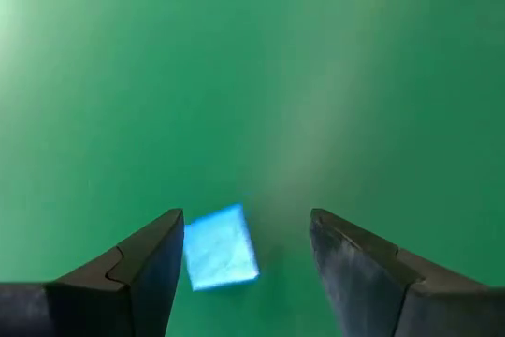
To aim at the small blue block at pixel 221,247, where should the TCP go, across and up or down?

left: 1.1 centimeters and down: 2.1 centimeters

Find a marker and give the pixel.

I'd need a view that shows the marker, and this one doesn't.

